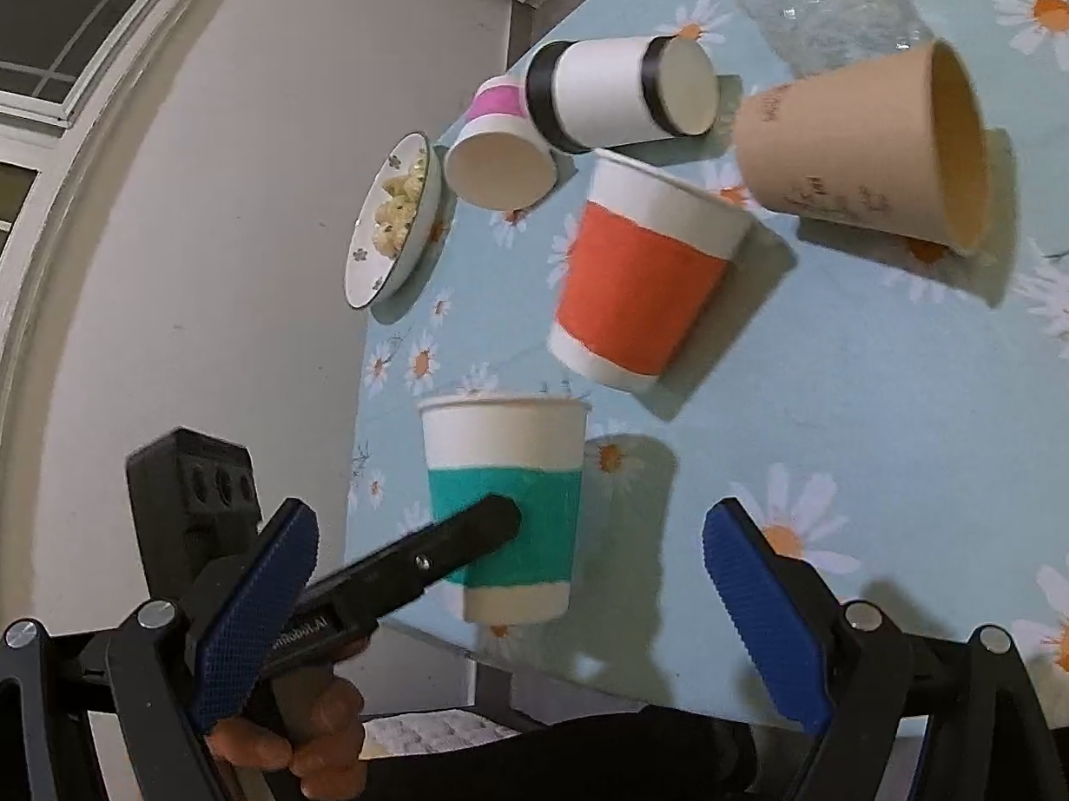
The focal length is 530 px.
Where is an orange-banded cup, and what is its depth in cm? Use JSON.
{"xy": [653, 246], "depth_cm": 19.4}
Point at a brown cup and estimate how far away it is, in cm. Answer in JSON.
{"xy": [875, 144], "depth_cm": 11.8}
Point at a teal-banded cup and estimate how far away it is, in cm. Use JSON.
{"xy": [518, 446], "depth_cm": 20.0}
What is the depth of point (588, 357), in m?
0.22
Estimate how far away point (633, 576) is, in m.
0.23
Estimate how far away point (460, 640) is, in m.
0.33
